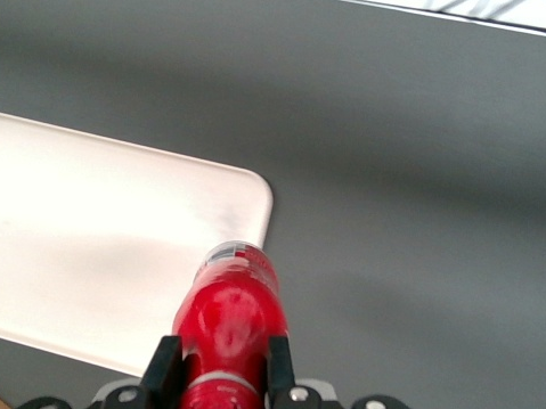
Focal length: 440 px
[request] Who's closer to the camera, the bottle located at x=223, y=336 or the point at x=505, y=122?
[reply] The bottle located at x=223, y=336 sits closer.
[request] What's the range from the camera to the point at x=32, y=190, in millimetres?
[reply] It's roughly 507 mm from the lens.
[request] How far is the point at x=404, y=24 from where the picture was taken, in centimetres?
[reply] It's 49.6 cm away.
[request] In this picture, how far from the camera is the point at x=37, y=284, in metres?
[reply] Maybe 0.510 m.
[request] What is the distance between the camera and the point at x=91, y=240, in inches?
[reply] Close to 20.0 in.
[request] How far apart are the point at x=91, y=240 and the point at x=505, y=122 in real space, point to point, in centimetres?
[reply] ~48.8 cm
